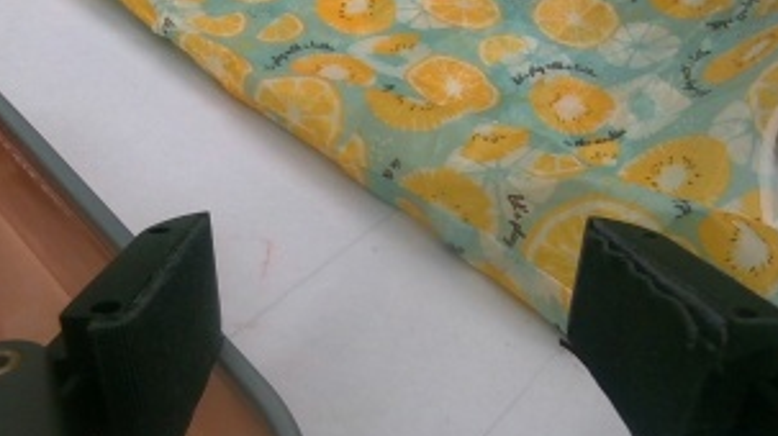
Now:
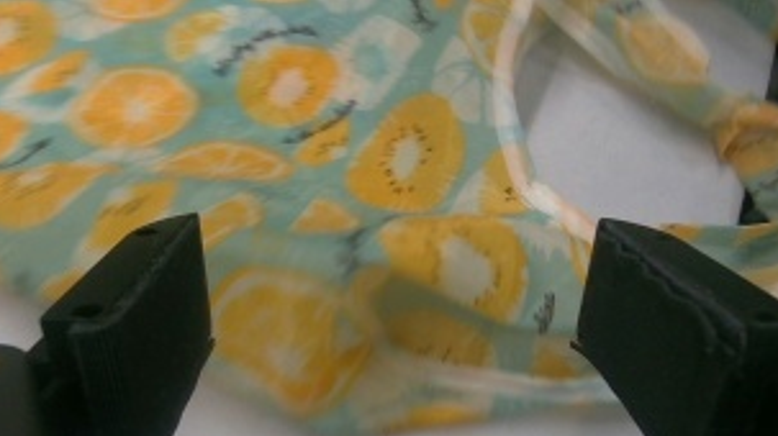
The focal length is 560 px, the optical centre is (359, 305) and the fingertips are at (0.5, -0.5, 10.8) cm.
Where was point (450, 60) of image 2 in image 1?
[731, 116]
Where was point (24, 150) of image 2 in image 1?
[380, 86]
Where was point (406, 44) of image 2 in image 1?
[677, 101]
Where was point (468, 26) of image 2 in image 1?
[753, 96]
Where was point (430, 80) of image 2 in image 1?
[707, 127]
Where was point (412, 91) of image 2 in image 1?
[685, 132]
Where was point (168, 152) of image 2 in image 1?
[492, 119]
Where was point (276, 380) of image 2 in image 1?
[568, 290]
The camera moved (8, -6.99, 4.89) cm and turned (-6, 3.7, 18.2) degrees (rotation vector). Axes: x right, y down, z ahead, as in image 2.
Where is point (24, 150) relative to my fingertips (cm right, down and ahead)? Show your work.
Match in image 1: (380, 86)
Lens distortion: small
Without the rotation = (380, 86) rotated by (6, -3.7, -18.2) degrees = (262, 26)
Disparity in x = 262 - 24 = 238 px
Pixels from centre = 262 - 359 = -97 px
Depth = (focal length · move right - pixels from centre · move ahead) / disparity = (560 · 8 - (-97) · 4.89) / 238 = (4480 - (-474.33)) / 238 = 4954.33 / 238 = 20.8 cm
Right of the camera ≈ -12.6 cm
Down from the camera ≈ -5.9 cm
From the fingertips = (right, down, depth) - fingertips = (-12.6, -5.9, 20.8) - (0.5, -0.5, 10.8) = (-13.1, -5.4, 10.0) cm
If I closed now, would that point be between the fingertips? no
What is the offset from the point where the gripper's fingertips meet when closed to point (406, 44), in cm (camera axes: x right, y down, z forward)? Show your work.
Match in image 1: (677, 101)
Lens distortion: small
Without the rotation = (677, 101) rotated by (6, -3.7, -18.2) degrees = (557, -47)
Disparity in x = 557 - 406 = 151 px
Pixels from centre = 557 - 359 = 198 px
Depth = (focal length · move right - pixels from centre · move ahead) / disparity = (560 · 8 - 198 · 4.89) / 151 = (4480 - 968.22) / 151 = 3511.78 / 151 = 23.3 cm
Right of the camera = (x - centre x) · depth / focal length = (406 - 359) · 23.3 / 560 = 2.0 cm
Down from the camera = (y - centre y) · depth / focal length = (44 - 305) · 23.3 / 560 = -10.9 cm
From the fingertips = (right, down, depth) - fingertips = (2.0, -10.9, 23.3) - (0.5, -0.5, 10.8) = (1.5, -10.4, 12.5) cm
If I closed now, would that point be between the fingertips? no
